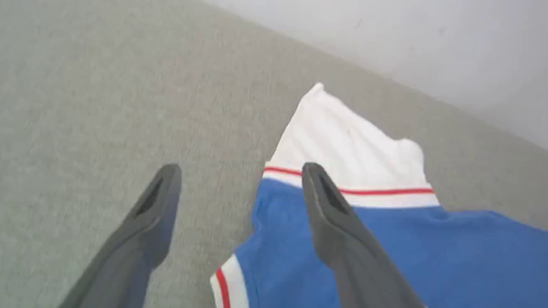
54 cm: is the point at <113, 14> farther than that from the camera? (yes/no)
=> No
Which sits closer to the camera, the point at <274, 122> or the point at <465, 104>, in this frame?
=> point at <274, 122>
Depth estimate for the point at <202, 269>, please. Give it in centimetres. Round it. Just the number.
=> 20
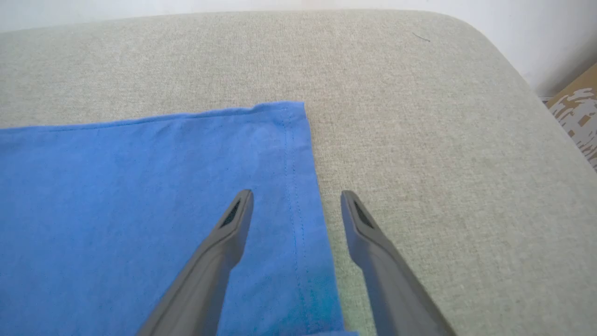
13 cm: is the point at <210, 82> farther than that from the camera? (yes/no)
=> Yes
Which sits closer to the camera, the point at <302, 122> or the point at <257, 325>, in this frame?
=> point at <257, 325>
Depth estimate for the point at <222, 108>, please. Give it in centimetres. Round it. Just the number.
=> 17
